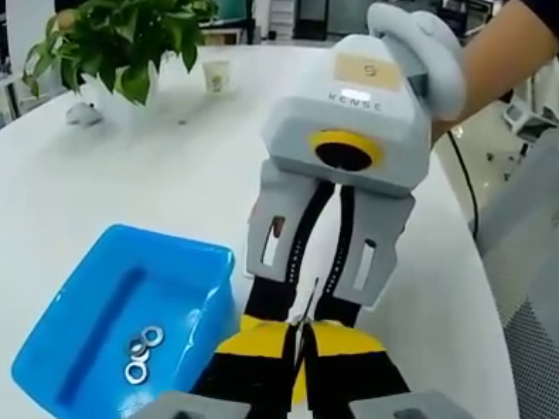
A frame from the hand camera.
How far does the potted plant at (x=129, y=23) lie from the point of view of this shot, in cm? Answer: 35.4
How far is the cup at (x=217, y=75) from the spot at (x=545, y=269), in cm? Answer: 73.4
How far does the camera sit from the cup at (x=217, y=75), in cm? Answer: 66.6
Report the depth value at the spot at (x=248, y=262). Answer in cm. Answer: 15.8
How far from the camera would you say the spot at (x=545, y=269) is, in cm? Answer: 20.3
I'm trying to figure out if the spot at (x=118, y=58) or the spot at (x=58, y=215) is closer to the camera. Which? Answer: spot at (x=58, y=215)
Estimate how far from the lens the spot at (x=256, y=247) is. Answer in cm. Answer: 15.9
